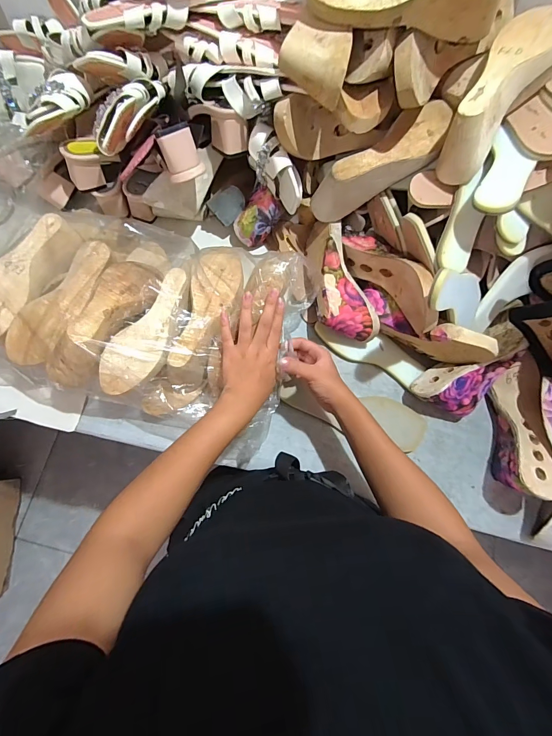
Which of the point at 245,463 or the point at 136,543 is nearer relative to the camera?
the point at 136,543

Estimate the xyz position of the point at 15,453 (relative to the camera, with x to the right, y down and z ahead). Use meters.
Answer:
(-0.915, 0.301, 1.200)

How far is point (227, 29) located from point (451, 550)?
692 millimetres

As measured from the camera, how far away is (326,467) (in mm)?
554

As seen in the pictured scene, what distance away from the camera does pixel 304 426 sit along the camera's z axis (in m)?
0.58

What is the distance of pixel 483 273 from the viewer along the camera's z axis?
1.896 ft

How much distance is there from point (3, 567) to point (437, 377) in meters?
1.39

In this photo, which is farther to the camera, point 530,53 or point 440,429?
point 440,429

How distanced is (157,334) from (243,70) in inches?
14.85

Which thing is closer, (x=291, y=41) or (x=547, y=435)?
(x=291, y=41)

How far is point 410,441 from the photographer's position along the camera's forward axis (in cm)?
58.2

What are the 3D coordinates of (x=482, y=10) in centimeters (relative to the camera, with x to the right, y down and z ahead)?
(24.2, -42.0, 41.3)

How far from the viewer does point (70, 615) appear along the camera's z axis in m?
0.23

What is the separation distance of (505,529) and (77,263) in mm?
771

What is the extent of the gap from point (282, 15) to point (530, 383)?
0.68 meters

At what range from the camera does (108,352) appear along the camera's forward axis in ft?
1.51

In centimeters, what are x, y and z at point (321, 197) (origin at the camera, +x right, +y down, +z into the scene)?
(6.8, -26.3, 53.7)

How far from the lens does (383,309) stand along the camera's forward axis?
1.931ft

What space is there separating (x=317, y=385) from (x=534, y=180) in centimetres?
39.8

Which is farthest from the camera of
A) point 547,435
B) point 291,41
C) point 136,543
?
point 547,435

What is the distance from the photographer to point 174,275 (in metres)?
0.50

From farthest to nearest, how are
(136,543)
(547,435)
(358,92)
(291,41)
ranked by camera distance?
(547,435) → (358,92) → (291,41) → (136,543)

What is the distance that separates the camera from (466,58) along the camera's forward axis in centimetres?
48.2
